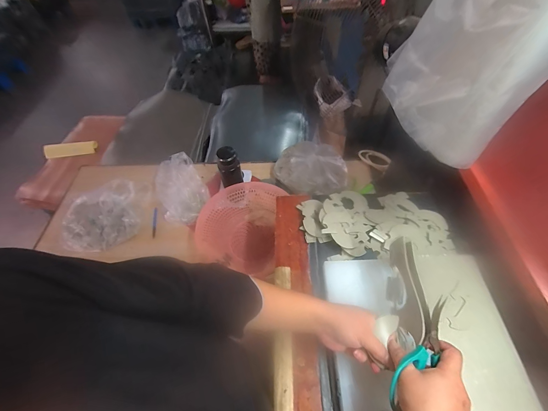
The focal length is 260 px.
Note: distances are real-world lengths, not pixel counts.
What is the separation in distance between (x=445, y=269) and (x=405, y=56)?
0.386 metres

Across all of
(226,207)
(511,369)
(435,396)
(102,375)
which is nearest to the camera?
(102,375)

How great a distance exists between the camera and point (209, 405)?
0.794ft

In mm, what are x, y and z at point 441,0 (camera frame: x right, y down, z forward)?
(238, -292, 366)

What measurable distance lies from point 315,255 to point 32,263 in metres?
0.463

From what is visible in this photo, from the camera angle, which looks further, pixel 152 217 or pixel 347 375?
pixel 152 217

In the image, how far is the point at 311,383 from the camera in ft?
1.417

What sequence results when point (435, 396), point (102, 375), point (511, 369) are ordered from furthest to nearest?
point (511, 369), point (435, 396), point (102, 375)

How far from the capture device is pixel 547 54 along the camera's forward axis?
0.935 feet

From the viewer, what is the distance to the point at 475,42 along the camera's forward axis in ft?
1.063

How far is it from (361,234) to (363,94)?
140.2cm

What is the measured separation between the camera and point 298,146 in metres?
1.007

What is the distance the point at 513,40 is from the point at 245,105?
4.829 feet

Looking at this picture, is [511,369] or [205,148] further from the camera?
[205,148]

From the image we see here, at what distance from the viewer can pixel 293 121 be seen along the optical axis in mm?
1570

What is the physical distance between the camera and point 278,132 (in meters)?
1.559

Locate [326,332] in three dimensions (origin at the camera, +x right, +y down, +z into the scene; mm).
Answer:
(75, 183, 372)

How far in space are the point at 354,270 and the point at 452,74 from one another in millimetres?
356

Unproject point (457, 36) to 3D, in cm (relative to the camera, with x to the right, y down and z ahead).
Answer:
(24.3, -22.3, 34.1)

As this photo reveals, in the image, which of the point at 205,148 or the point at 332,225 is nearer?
the point at 332,225

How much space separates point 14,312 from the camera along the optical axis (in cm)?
17.8

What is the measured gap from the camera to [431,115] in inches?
15.08

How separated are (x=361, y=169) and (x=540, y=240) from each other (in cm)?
65.9
